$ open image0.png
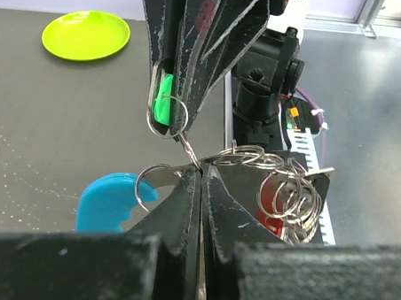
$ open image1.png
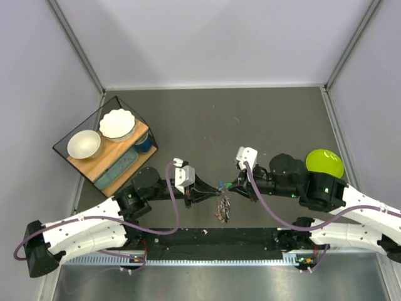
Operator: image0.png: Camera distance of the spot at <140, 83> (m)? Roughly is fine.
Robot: 0.56 metres
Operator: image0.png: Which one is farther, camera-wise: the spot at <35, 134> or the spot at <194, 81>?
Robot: the spot at <35, 134>
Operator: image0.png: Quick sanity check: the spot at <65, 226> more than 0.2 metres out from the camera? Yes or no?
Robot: yes
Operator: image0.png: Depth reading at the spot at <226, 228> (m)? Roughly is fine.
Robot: 0.08 metres
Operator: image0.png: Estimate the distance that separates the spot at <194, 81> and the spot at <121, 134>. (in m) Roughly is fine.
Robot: 0.35 metres
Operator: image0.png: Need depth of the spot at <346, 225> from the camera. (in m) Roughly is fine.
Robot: 0.43 metres
